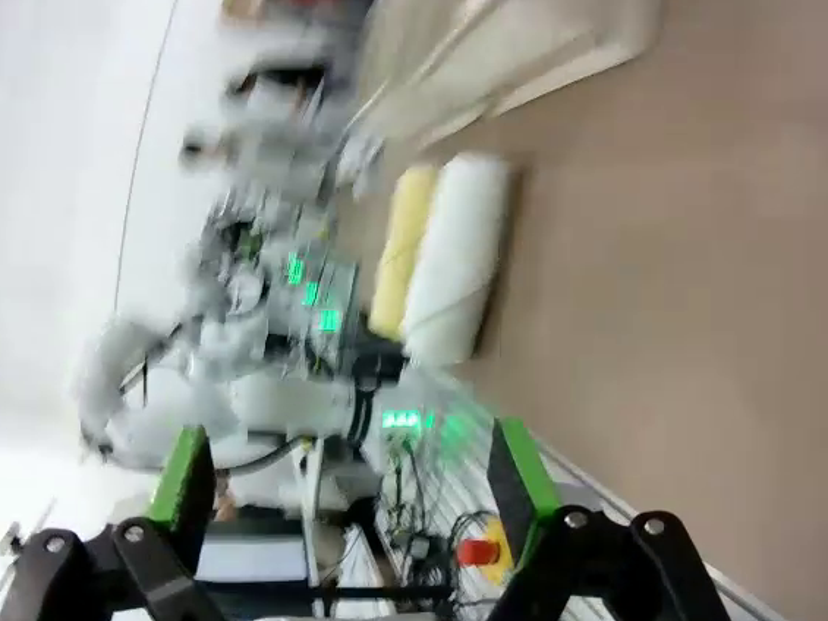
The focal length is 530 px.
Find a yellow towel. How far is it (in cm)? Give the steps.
Location: (412, 195)
Edges: (381, 334), (419, 166)
Size in pixels = √((419 - 381)² + (334 - 166)²) = 172 px
Real size ≈ 23.5 cm
Depth = focal length · real size / size in pixels = 530 · 23.5 / 172 = 72.4 cm
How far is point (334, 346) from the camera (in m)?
2.23
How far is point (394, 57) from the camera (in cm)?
63.4
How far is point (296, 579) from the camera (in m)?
1.18
